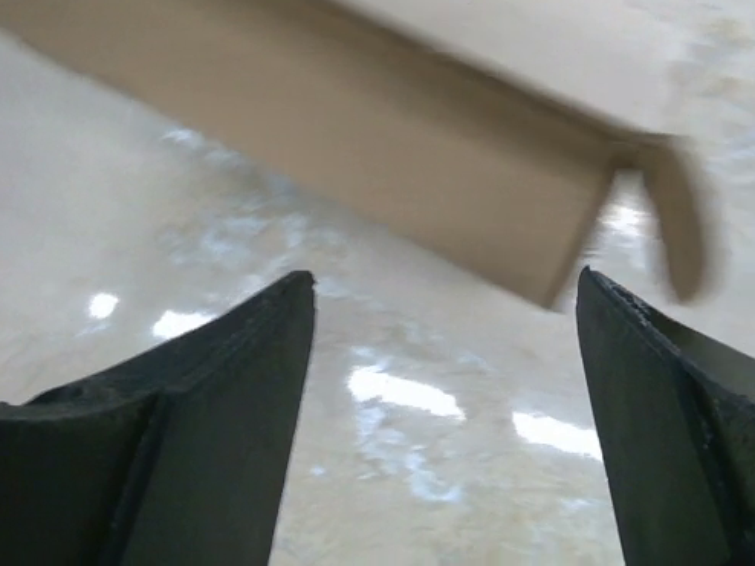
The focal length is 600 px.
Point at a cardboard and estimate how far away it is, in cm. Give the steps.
Position in the image: (479, 169)
Edges: (285, 173), (355, 12)
Size in the image = √((355 − 285)² + (173 − 12)²) = 176 px
Real size ≈ 6.0 cm
Distance from the camera = focal length × real size / size in the image = 600 × 6.0 / 176 = 20.5 cm
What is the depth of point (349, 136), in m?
0.200
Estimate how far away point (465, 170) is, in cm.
20.0
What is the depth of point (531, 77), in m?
0.383
